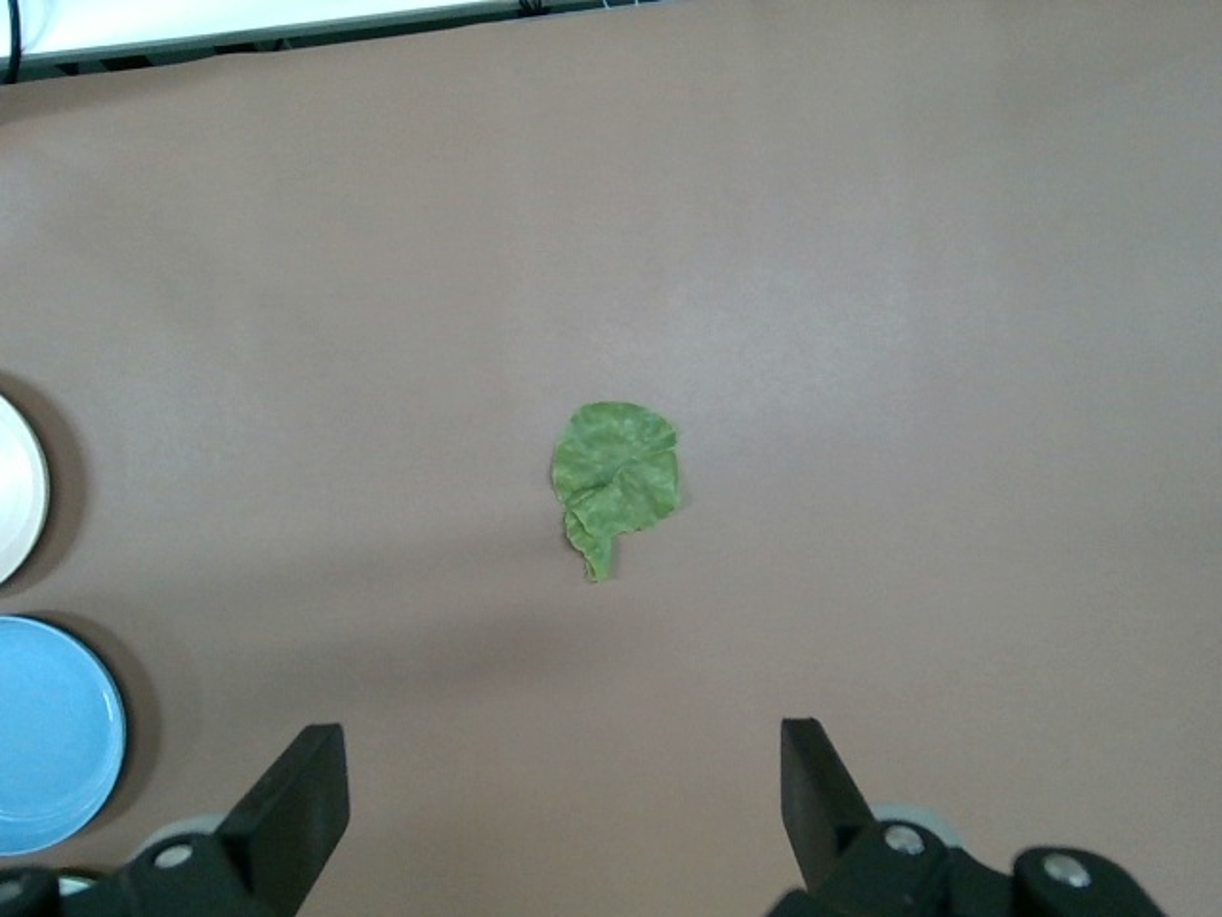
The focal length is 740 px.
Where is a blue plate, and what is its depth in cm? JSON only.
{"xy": [62, 707], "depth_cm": 61.8}
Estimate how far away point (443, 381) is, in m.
0.613
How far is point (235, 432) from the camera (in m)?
0.617
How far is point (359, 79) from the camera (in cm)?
60.6
